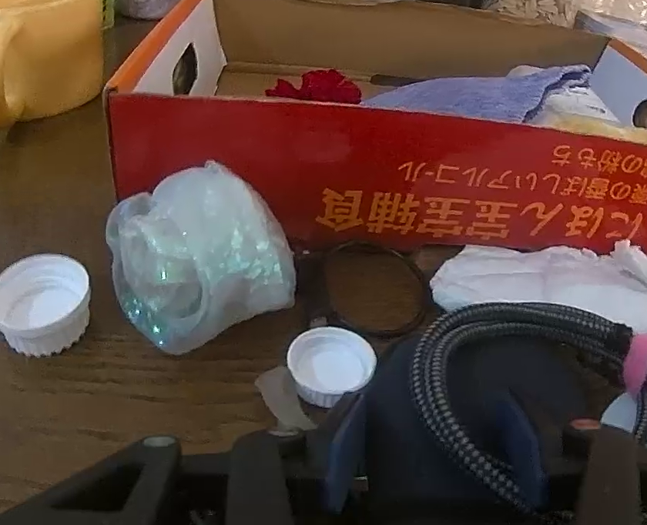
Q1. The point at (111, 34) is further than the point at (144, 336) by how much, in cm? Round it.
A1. 30 cm

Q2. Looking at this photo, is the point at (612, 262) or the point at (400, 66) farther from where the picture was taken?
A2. the point at (400, 66)

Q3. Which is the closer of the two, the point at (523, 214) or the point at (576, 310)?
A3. the point at (576, 310)

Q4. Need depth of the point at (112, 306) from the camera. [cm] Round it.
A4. 22 cm

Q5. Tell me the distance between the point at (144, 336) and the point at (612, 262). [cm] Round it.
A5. 20 cm

